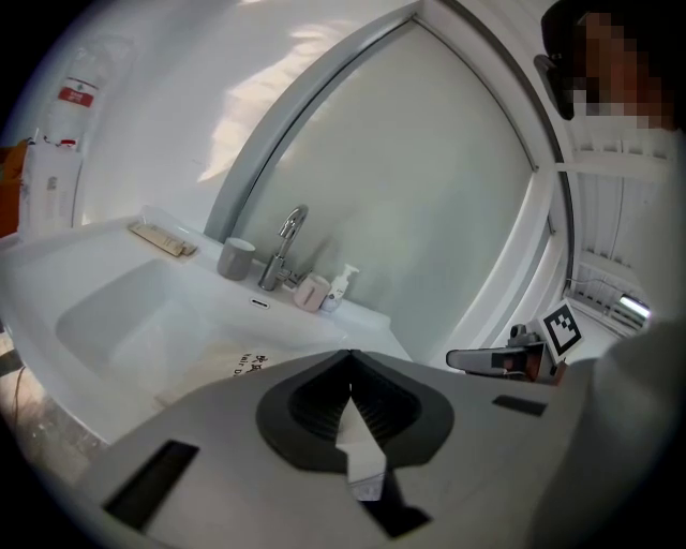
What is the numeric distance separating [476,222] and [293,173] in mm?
1050

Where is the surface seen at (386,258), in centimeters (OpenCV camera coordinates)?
(18.6, -6.5, 73.5)

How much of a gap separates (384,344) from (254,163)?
79.9 cm

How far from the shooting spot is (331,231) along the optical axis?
0.63 m

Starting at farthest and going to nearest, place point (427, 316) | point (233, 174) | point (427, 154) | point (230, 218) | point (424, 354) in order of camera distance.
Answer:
point (424, 354) > point (427, 316) > point (427, 154) > point (230, 218) > point (233, 174)

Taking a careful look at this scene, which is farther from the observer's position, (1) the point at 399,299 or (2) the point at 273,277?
(1) the point at 399,299

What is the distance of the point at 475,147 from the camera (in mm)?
668

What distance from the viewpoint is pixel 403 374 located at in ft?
0.23

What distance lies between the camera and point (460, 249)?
846 mm

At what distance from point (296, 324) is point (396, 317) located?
1.963 ft

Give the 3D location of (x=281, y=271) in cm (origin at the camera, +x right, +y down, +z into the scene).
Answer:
(-18.4, -0.3, 44.0)

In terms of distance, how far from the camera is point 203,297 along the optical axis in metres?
0.34

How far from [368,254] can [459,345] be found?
1042 mm

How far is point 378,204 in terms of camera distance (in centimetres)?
64.9

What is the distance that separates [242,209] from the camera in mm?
523

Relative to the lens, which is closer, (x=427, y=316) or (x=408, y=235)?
(x=408, y=235)

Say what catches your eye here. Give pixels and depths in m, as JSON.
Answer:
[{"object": "pink cup", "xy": [312, 293], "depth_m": 0.441}, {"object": "grey cup", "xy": [236, 257], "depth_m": 0.354}, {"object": "bag", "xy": [249, 364], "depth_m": 0.282}, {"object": "faucet", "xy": [270, 272], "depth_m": 0.427}, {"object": "pump bottle", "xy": [342, 283], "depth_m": 0.505}]

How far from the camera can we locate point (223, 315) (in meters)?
0.37
